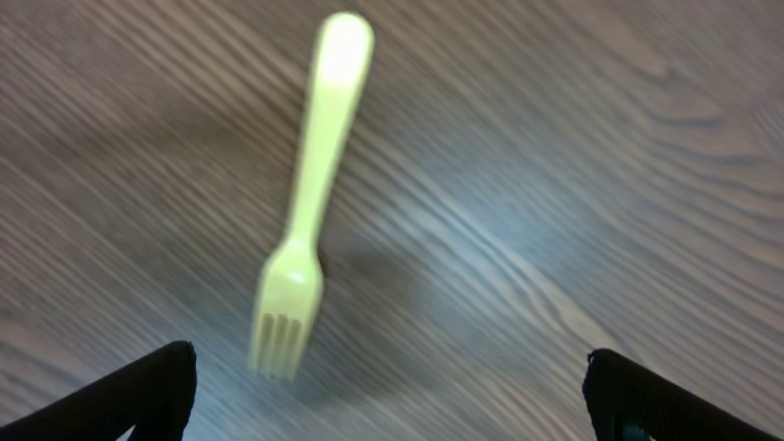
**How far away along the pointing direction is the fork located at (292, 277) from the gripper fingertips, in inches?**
Approx. 2.9in.

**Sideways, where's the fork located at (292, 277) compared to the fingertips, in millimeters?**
44mm to the left to line up with the fork located at (292, 277).

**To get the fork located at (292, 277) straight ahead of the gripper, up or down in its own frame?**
To aim directly at the fork located at (292, 277), the end effector must shift, in its own frame, down.

